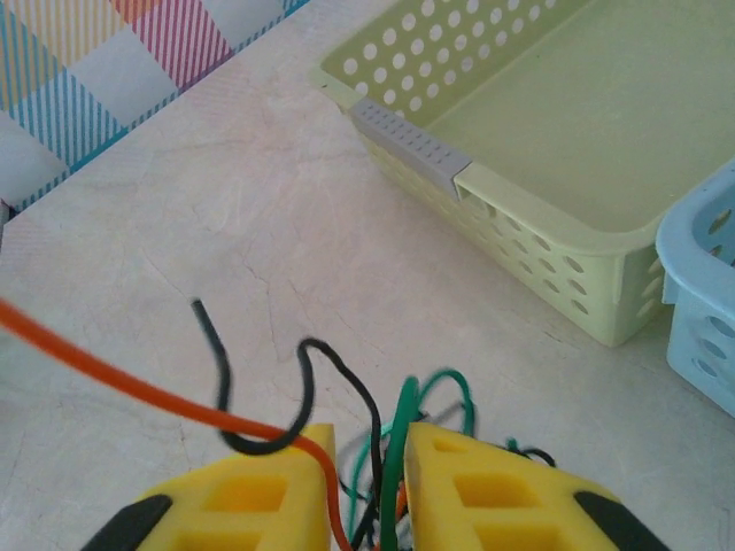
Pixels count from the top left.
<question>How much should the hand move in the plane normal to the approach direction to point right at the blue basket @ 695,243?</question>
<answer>To center the blue basket @ 695,243 on the tool axis, the gripper moves 8.1 centimetres to the right and 3.1 centimetres up.</answer>
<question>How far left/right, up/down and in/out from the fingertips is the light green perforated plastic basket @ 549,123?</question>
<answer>11.0 centimetres to the right, 3.6 centimetres up and 21.5 centimetres forward from the fingertips.</answer>
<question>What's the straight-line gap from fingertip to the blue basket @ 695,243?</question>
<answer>Close to 9.3 centimetres.</answer>
